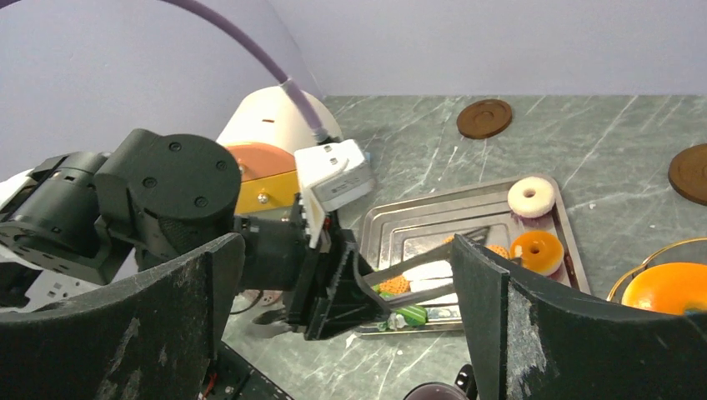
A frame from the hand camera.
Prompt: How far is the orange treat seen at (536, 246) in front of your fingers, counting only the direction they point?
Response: 19.5 centimeters

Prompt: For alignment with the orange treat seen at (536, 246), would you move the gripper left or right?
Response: Right

